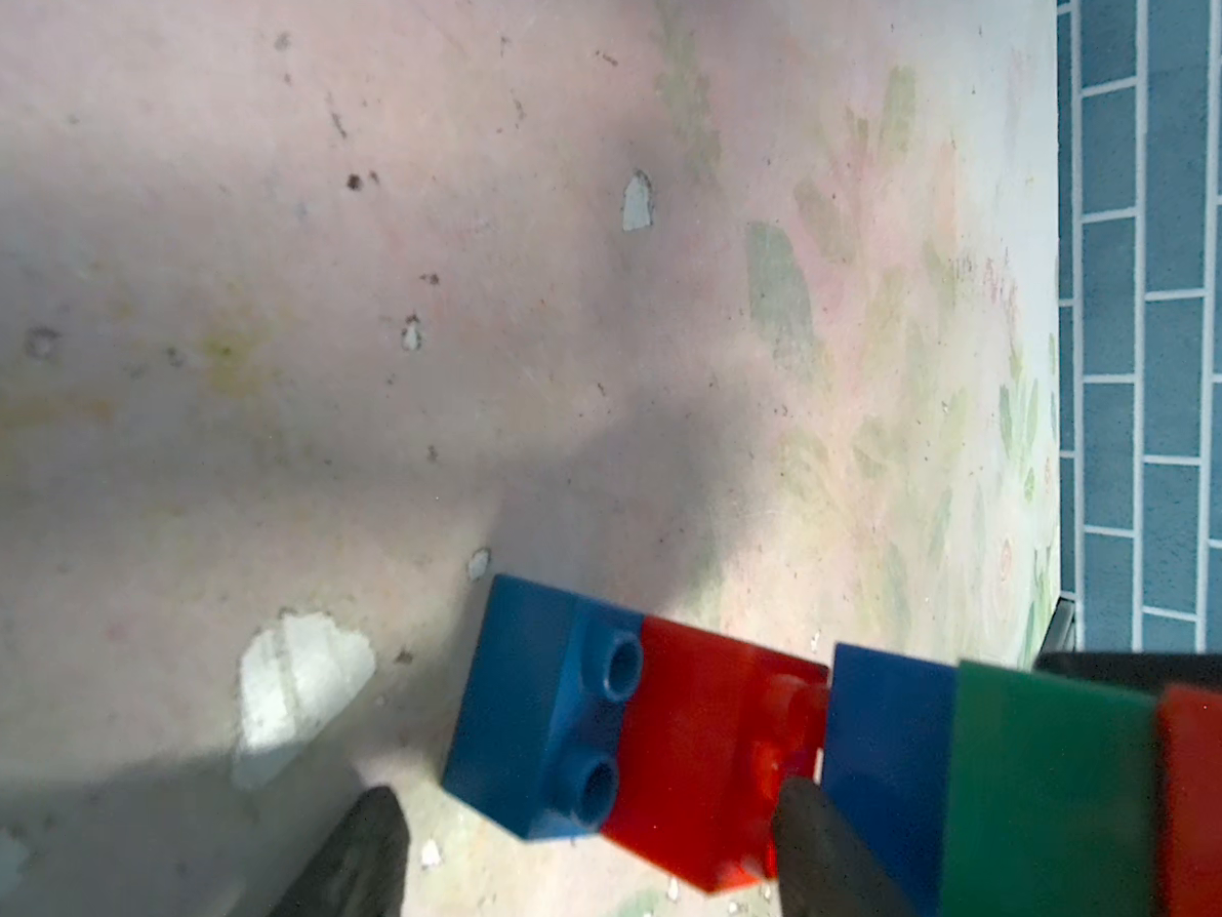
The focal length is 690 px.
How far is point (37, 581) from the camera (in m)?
0.06
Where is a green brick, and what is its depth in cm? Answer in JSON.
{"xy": [1054, 769], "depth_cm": 7.4}
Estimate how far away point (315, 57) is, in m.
0.08
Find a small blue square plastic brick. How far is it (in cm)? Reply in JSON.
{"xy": [556, 667], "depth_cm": 9.1}
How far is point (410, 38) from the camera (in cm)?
8.7
